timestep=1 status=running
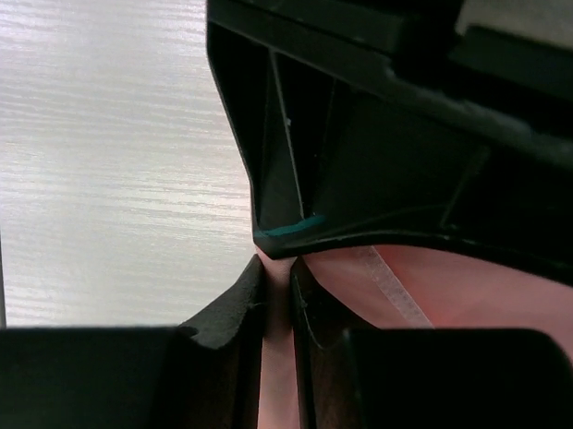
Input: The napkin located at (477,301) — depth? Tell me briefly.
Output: Approximately 153 millimeters.
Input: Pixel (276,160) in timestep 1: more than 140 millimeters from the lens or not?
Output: Nope.
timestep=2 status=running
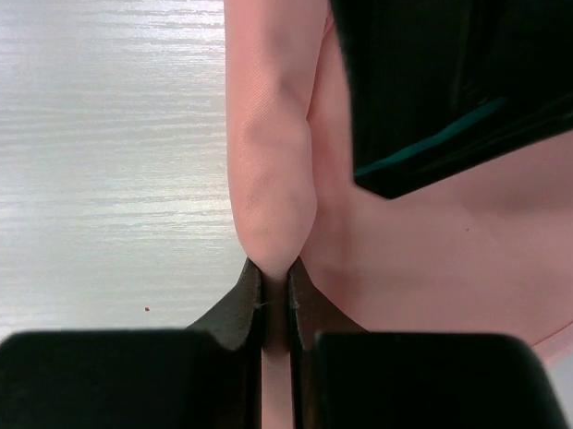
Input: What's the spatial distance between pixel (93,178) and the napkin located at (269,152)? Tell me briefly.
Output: Straight line: 80 millimeters.
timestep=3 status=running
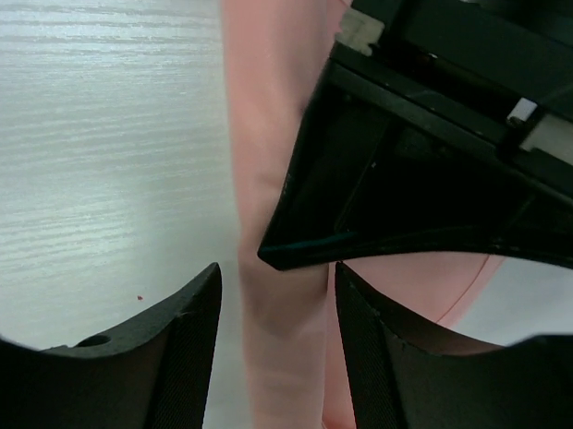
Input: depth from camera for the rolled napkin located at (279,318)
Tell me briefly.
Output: About 171 millimeters from the camera.
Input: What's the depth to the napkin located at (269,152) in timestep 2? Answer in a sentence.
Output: That's 130 millimeters.
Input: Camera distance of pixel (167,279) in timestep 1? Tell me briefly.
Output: About 162 millimeters from the camera.
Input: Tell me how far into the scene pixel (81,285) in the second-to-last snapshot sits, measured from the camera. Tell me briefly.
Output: Close to 163 millimeters.
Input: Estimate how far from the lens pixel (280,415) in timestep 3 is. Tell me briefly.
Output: 183 millimeters, roughly.
